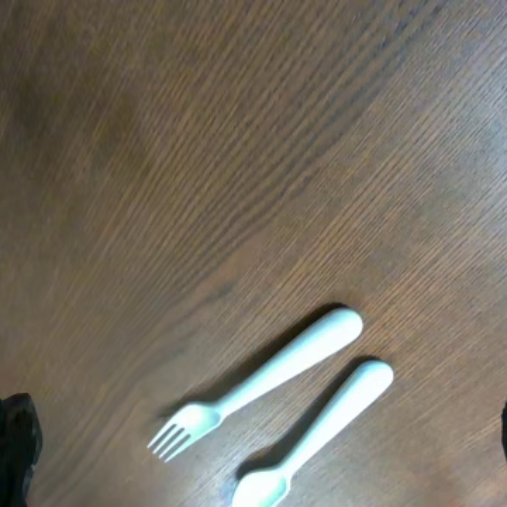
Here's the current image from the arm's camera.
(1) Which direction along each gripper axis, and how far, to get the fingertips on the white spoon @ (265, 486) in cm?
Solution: right by 0.3, down by 20.1, forward by 14.2
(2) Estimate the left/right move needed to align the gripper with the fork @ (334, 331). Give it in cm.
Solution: right by 4.0
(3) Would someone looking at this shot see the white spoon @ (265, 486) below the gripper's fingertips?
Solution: yes
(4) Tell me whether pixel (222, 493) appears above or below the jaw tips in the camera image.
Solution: below
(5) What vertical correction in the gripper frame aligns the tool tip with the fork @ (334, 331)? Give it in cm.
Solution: down by 7.0
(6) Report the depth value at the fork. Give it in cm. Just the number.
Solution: 24.6
